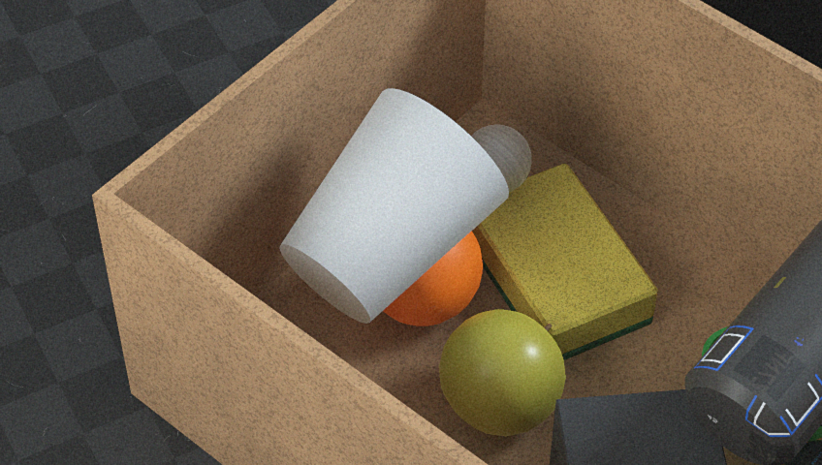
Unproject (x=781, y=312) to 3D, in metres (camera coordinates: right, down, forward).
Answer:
(0.174, 0.038, 0.917)

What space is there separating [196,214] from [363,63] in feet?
0.430

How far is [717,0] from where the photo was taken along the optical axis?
192.8 cm

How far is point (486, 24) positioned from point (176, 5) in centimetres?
22.4

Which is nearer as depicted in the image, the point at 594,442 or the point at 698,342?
the point at 594,442

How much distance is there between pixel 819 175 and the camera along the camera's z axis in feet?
3.390

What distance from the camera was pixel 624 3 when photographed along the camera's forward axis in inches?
41.55

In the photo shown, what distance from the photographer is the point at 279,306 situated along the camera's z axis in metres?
1.106

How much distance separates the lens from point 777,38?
1.849m

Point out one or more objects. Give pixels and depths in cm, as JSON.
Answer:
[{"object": "cup", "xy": [392, 205], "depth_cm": 98.0}]

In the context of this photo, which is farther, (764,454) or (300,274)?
(300,274)

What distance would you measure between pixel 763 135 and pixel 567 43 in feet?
0.434

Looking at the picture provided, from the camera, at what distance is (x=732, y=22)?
1013 mm

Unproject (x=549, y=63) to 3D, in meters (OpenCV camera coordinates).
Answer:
(0.080, -0.098, 1.136)

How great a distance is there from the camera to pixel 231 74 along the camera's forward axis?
122.4 centimetres

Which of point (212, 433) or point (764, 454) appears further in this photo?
point (212, 433)

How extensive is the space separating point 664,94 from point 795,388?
0.775ft

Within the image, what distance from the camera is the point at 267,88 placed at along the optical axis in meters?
1.001
